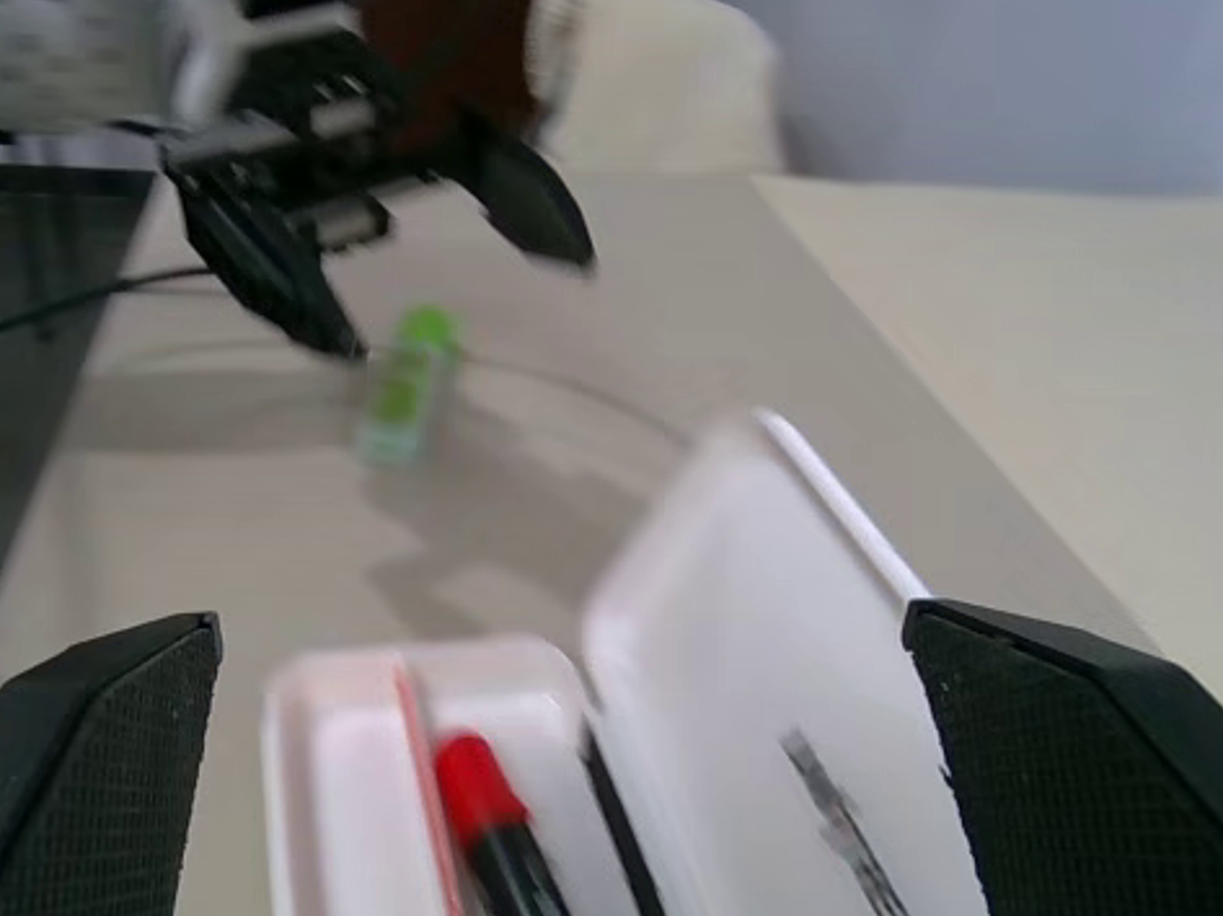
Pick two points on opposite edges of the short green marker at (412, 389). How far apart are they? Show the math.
Actual size: about 2.8 cm
Endpoints: (378, 375), (438, 400)
Size in the image = sqrt((438 - 378)^2 + (400 - 375)^2) = 65 px
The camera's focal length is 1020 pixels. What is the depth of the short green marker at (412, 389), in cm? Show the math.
Distance = focal length * actual size / size in the image = 1020 * 2.8 / 65 = 43.9 cm
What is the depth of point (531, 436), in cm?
40.5
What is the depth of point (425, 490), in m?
0.37
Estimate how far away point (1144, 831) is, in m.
0.07
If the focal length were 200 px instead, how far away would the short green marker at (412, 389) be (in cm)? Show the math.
Distance = focal length * actual size / size in the image = 200 * 2.8 / 65 = 8.6 cm
